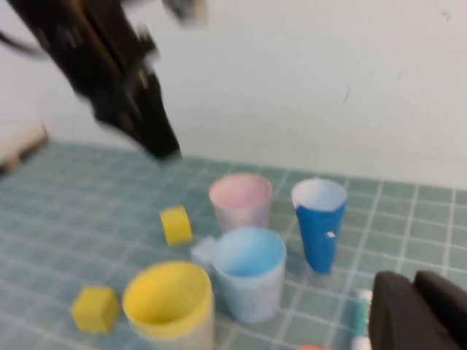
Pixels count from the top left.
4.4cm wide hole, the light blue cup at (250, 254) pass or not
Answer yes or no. no
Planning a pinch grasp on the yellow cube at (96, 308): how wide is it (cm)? about 5.0cm
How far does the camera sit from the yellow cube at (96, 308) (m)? about 0.453m
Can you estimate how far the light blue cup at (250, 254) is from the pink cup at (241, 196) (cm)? about 10.1cm
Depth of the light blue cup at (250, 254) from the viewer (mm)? about 466mm
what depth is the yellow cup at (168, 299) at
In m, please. about 0.421m
